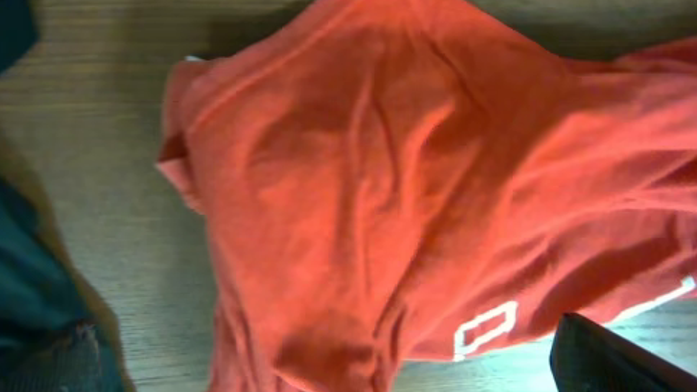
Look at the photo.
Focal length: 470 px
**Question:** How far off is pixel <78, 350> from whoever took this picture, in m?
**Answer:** I'd estimate 0.087 m.

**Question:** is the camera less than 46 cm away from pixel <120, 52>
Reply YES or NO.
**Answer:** YES

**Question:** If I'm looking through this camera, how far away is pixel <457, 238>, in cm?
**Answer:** That's 22.2 cm.

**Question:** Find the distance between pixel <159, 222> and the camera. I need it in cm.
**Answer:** About 25.4 cm.

